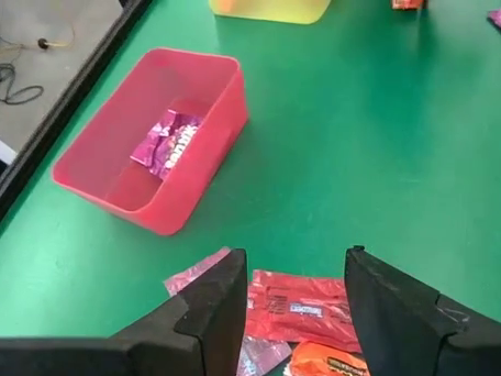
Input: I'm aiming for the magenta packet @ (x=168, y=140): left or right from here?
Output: Left
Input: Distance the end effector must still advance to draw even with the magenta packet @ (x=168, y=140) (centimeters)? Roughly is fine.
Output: 29 centimeters
